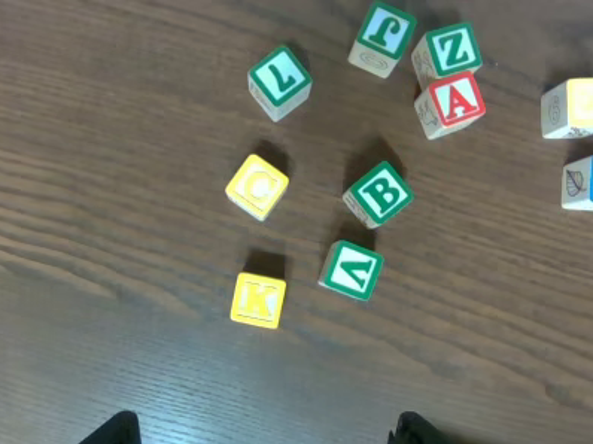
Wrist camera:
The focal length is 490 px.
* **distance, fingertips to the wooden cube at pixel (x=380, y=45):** 279 mm
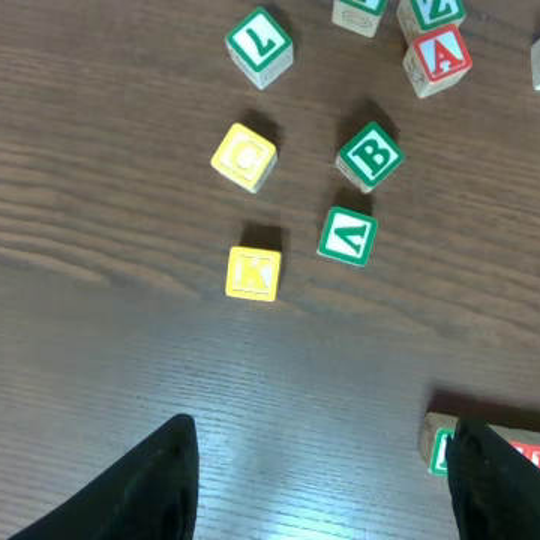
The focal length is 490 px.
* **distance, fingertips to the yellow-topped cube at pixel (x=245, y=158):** 226 mm
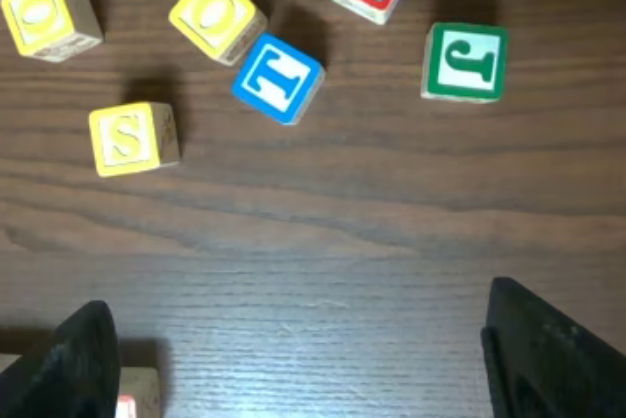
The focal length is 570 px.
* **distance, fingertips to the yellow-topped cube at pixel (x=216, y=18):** 178 mm
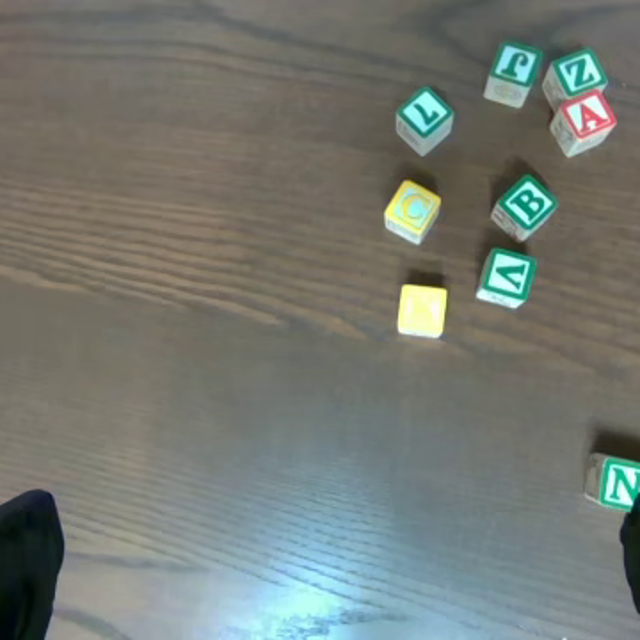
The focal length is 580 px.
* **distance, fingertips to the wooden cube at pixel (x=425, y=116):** 363 mm
